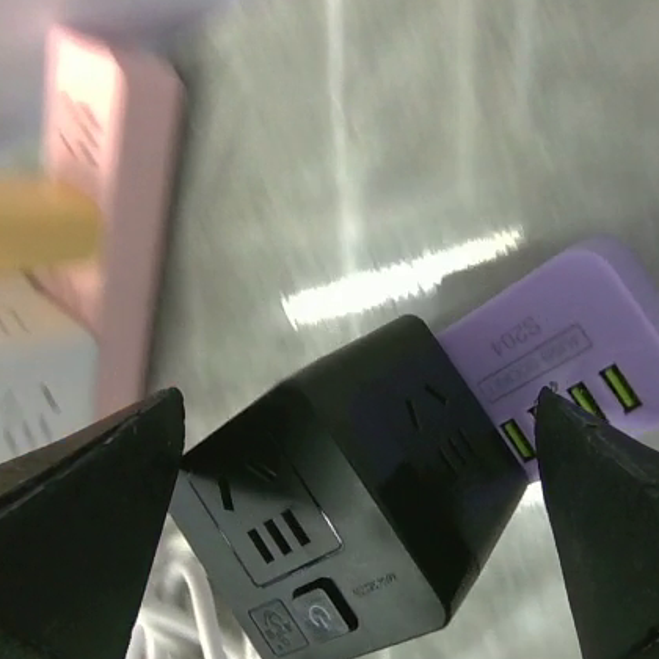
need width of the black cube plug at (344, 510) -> About 7.7 centimeters, judging by the image.
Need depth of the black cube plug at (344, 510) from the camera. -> About 12.3 centimeters from the camera.
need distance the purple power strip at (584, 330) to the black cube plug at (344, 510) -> I get 7.1 centimeters.
